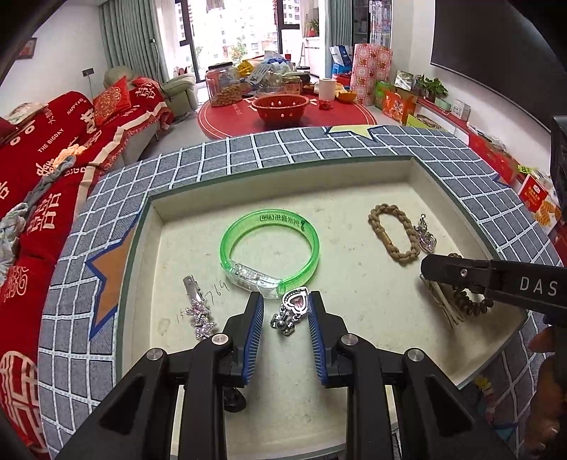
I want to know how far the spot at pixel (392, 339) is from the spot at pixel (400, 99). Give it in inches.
About 88.8 inches.

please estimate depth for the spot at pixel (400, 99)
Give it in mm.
About 1546 millimetres.

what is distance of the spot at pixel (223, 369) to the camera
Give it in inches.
About 2.5 inches.

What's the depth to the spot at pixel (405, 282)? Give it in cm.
About 14.8 centimetres.

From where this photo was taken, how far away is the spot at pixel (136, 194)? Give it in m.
About 0.246 metres.

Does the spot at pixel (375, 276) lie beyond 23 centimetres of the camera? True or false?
False.

